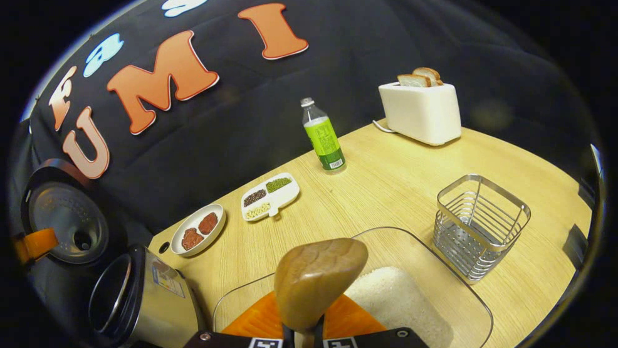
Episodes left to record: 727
**Give me the depth of the white toaster located at (422, 111). Give it in millimetres. No need to be exact. Return JSON.**
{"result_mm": 376}

**How far does the spot located at (317, 279) lie from the point of view of this shot? Give it in millimetres. No need to be exact. Return JSON.**
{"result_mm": 65}

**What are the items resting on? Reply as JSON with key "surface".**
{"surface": "light wood-grain tabletop"}

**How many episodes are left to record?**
727 episodes

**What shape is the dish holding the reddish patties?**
a shallow oval

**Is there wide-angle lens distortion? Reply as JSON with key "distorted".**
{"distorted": true}

